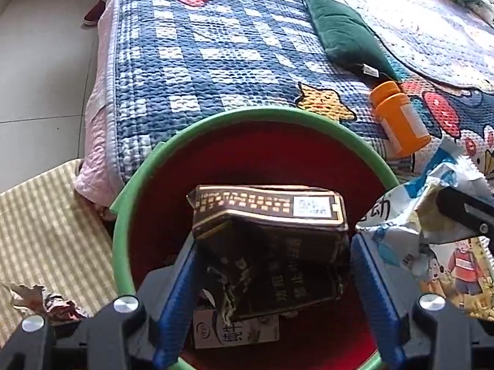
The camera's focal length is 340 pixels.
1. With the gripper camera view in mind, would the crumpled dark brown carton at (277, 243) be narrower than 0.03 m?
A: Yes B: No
B: No
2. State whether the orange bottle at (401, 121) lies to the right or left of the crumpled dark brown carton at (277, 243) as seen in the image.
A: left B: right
B: right
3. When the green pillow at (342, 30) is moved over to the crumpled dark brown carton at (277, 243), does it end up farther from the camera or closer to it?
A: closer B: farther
A: closer
